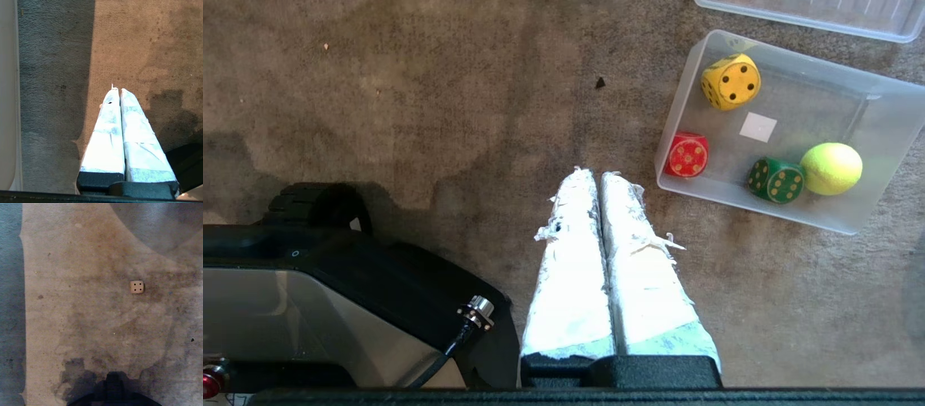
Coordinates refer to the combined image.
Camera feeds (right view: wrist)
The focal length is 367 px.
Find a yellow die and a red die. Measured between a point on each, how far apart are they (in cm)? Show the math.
Yellow die: at (731, 82), depth: about 40.5 cm
Red die: at (687, 154), depth: about 43.6 cm
Offset across the image: about 8.7 cm
Depth offset = 43.6 - 40.5 = 3.1 cm
Straight-line distance = sqrt(offset across the image^2 + depth offset^2) = sqrt(8.7^2 + 3.1^2) = 9.2 cm
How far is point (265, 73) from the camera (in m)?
0.468
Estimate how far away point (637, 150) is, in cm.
48.8
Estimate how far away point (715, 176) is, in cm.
49.4
